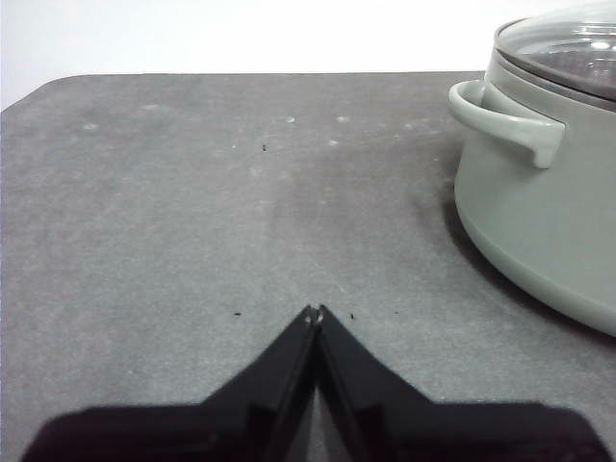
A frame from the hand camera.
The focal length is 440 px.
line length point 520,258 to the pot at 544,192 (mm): 45
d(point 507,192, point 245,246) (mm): 187
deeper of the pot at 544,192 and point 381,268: point 381,268
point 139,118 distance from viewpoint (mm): 551
